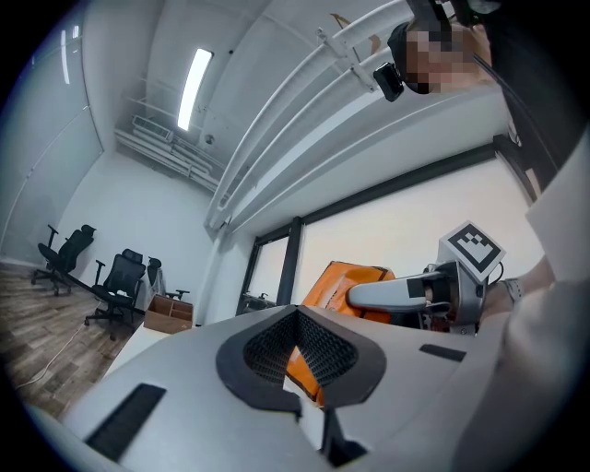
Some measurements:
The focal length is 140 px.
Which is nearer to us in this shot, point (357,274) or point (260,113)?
Between point (357,274) and point (260,113), the one more in the foreground is point (357,274).
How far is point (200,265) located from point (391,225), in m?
The distance of point (200,265) from point (391,225) is about 2.97 m.
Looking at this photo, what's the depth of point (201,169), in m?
The camera depth at point (201,169) is 2.21 m.
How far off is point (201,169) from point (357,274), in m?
The Euclidean distance from point (357,274) to point (201,169) measures 3.09 m.
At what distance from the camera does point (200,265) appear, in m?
From the viewpoint of this photo, point (200,265) is 2.36 m away.
